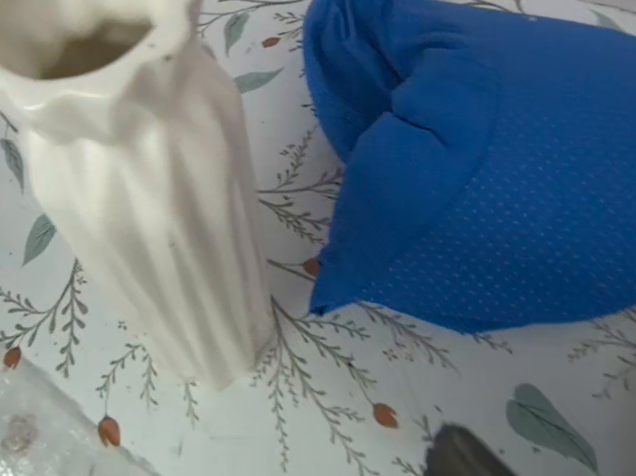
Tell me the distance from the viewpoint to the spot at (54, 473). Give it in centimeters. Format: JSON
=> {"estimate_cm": 24.8}
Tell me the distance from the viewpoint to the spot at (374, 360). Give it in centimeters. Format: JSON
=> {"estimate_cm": 27.2}
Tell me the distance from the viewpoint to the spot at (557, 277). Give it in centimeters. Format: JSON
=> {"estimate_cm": 27.2}
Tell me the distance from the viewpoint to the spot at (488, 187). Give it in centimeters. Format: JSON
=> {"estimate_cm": 26.7}
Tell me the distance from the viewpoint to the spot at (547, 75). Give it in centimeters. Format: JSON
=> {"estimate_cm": 28.4}
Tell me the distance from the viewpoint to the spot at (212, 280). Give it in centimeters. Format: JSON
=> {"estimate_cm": 17.6}
